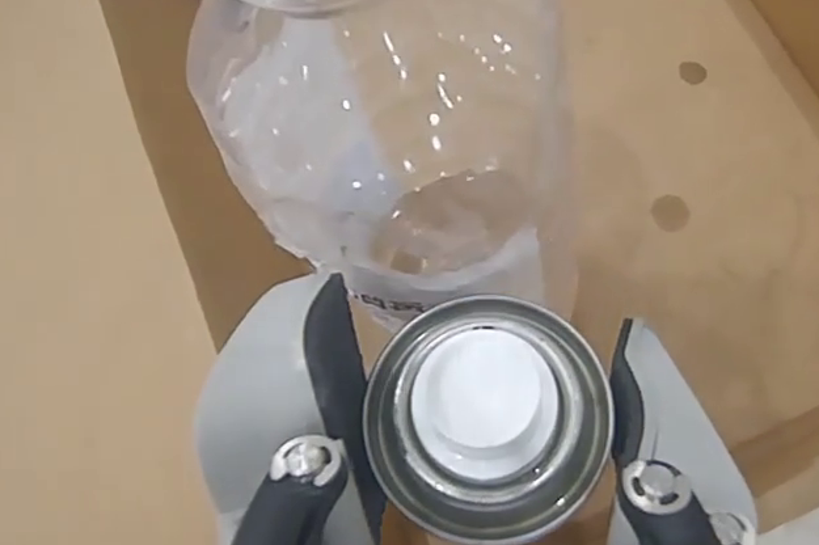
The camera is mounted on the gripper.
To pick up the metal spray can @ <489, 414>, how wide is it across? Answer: It's about 4.3 cm across.
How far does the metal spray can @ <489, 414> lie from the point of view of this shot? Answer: 10.6 cm from the camera.
